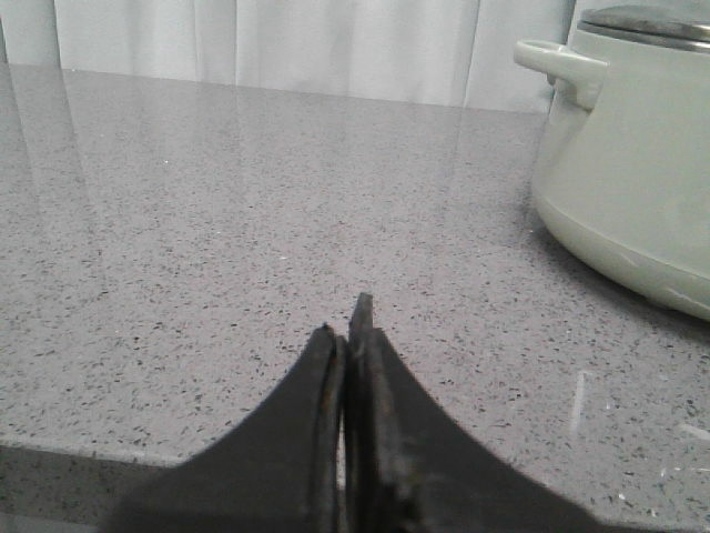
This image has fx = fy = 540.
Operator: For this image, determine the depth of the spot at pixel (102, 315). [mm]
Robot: 260 millimetres
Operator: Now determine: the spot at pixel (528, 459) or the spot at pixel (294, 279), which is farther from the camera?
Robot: the spot at pixel (294, 279)
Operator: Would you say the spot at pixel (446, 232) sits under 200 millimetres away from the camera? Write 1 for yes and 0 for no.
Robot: 0
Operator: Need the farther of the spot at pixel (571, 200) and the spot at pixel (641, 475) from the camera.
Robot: the spot at pixel (571, 200)
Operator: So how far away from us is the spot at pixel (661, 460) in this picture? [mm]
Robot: 203 millimetres
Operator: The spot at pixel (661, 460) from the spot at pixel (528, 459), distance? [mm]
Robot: 51 millimetres
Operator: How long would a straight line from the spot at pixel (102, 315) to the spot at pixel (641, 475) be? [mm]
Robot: 236 millimetres
